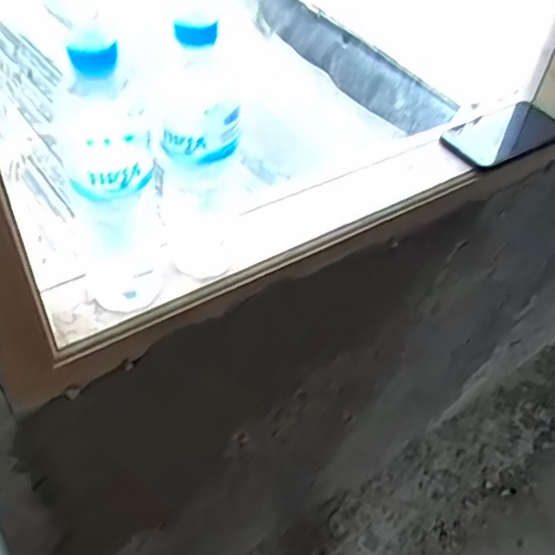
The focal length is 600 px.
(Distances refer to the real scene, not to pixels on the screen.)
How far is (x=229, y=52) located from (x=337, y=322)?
1.090 meters

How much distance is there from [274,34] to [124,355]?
116.5 cm

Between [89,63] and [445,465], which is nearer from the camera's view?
[89,63]

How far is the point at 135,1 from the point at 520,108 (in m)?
1.641

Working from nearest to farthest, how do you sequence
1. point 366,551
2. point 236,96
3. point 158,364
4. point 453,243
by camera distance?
point 453,243
point 158,364
point 366,551
point 236,96

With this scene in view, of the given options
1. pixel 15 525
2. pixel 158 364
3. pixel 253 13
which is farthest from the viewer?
pixel 253 13

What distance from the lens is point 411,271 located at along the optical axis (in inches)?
31.44

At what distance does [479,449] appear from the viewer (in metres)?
1.518

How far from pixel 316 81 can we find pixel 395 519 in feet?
3.412

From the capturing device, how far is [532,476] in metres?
1.514

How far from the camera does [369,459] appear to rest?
1.504 metres

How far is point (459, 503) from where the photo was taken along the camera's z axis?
1459 mm

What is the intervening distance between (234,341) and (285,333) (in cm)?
8.3

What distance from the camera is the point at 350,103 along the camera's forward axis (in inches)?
51.94

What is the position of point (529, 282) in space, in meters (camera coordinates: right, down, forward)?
(0.500, 0.010, 1.188)

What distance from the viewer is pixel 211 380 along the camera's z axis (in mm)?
948

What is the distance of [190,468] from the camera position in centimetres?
95.6

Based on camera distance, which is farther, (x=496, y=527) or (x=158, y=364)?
(x=496, y=527)

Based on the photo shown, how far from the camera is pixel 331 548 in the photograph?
1.357 metres

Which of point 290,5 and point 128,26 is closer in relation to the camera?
point 290,5

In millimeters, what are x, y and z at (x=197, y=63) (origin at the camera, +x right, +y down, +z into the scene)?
(-240, -644, 1815)

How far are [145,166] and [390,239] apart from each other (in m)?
0.318

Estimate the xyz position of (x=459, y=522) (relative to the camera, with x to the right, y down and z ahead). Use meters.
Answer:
(0.437, 0.586, 1.441)
